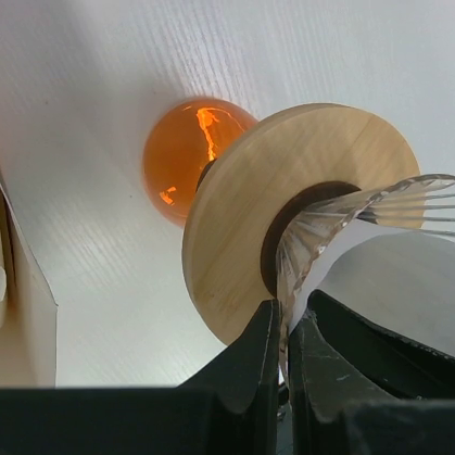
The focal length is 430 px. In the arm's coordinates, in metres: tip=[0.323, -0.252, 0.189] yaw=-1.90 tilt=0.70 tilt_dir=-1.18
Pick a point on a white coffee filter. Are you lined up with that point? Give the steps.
White coffee filter: at (406, 282)
Where the gripper would land, going straight down: (246, 282)
Gap right in the picture ≈ 0.057 m
Gap up in the picture ≈ -0.002 m
Picture right, in the arm's axes = (cos(yaw), sin(yaw)) = (cos(-1.90), sin(-1.90)) = (-0.323, -0.946)
Picture up, in the arm's axes = (-sin(yaw), cos(yaw)) = (0.946, -0.323)
Move = gap right × picture right + gap up × picture up = 0.057 × (-0.323, -0.946) + (-0.002) × (0.946, -0.323) = (-0.020, -0.053) m
Target = tip + move = (0.323, -0.252) + (-0.020, -0.053) = (0.303, -0.305) m
Length of the move = √((-0.020)² + (-0.053)²) = 0.057 m
Lined up (within 0.02 m)? 0.057 ≥ 0.02, so no
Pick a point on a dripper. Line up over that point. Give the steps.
Dripper: at (395, 207)
Where the gripper would land, going straight down: (246, 282)
Gap right in the picture ≈ 0.052 m
Gap up in the picture ≈ 0.029 m
Picture right, in the arm's axes = (cos(yaw), sin(yaw)) = (cos(-1.90), sin(-1.90)) = (-0.323, -0.946)
Picture up, in the arm's axes = (-sin(yaw), cos(yaw)) = (0.946, -0.323)
Move = gap right × picture right + gap up × picture up = 0.052 × (-0.323, -0.946) + 0.029 × (0.946, -0.323) = (0.011, -0.059) m
Target = tip + move = (0.323, -0.252) + (0.011, -0.059) = (0.334, -0.311) m
Length of the move = √(0.011² + (-0.059)²) = 0.060 m
Already lined up (within 0.02 m)? 0.060 ≥ 0.02, so no
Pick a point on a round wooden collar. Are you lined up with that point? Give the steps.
Round wooden collar: at (255, 196)
Where the gripper would land, going straight down: (246, 282)
Gap right in the picture ≈ 0.004 m
Gap up in the picture ≈ 0.036 m
Picture right, in the arm's axes = (cos(yaw), sin(yaw)) = (cos(-1.90), sin(-1.90)) = (-0.323, -0.946)
Picture up, in the arm's axes = (-sin(yaw), cos(yaw)) = (0.946, -0.323)
Move = gap right × picture right + gap up × picture up = 0.004 × (-0.323, -0.946) + 0.036 × (0.946, -0.323) = (0.033, -0.015) m
Target = tip + move = (0.323, -0.252) + (0.033, -0.015) = (0.356, -0.267) m
Length of the move = √(0.033² + (-0.015)²) = 0.036 m
Lined up (within 0.02 m)? 0.036 ≥ 0.02, so no
